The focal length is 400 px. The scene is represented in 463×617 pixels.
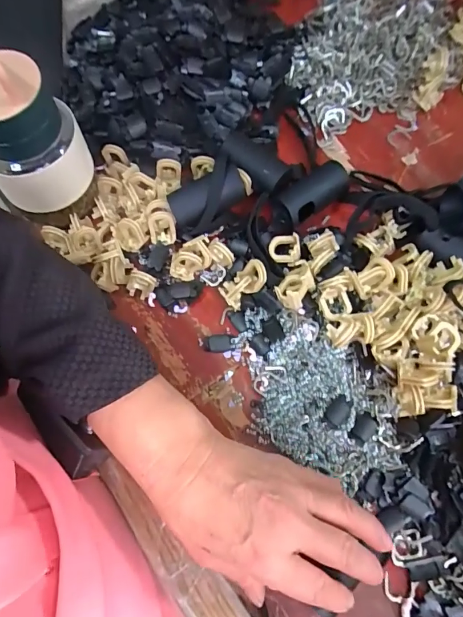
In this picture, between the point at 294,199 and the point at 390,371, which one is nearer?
the point at 390,371

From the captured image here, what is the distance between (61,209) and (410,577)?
14.61 inches

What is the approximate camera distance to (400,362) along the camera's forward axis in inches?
11.07

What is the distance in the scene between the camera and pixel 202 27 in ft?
1.350

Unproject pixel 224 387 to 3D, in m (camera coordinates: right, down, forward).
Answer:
(-0.006, 0.063, 0.306)

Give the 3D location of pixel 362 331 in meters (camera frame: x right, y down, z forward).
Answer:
(0.095, 0.019, 0.299)

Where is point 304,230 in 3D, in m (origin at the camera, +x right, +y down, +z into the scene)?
(0.060, -0.062, 0.352)

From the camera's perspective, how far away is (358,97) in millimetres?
403

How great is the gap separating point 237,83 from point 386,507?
370 millimetres

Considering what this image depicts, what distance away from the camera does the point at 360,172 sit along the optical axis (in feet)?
1.235

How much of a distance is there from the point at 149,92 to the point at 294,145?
0.454 ft

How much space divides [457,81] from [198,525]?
1.461 ft

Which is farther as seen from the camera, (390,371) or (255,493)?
(390,371)

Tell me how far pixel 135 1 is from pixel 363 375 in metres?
0.415

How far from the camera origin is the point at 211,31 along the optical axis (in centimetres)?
41.1

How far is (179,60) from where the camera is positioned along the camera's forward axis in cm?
38.4

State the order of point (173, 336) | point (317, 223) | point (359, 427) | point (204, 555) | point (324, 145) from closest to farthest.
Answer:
point (204, 555), point (359, 427), point (173, 336), point (317, 223), point (324, 145)

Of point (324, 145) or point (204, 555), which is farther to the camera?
point (324, 145)

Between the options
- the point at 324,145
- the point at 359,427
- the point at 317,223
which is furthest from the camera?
the point at 324,145

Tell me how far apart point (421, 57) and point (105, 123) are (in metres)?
0.299

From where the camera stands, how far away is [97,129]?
38.9 cm

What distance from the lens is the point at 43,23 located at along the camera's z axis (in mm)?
427

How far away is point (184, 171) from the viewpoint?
0.384 meters
